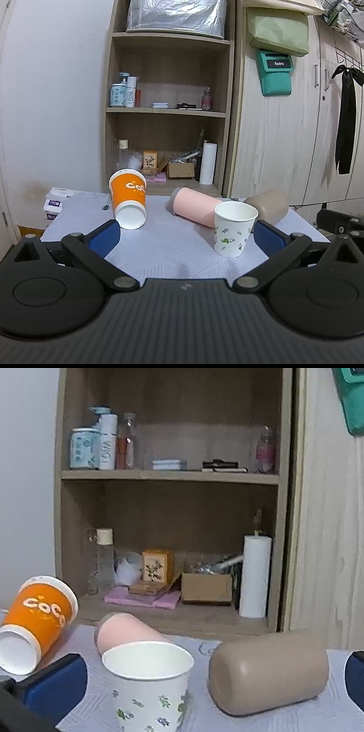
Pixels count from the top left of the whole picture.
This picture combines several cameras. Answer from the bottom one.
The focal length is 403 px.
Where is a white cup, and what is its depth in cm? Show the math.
Location: (150, 694)
Edges: (112, 696), (186, 696)
Size in the image = 186 − 112 = 74 px
Actual size ≈ 5.8 cm
Distance from the camera = focal length × actual size ÷ size in the image = 403 × 5.8 ÷ 74 = 31.6 cm
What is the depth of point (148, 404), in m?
0.992
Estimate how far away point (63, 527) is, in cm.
82.0
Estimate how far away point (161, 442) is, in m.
1.012
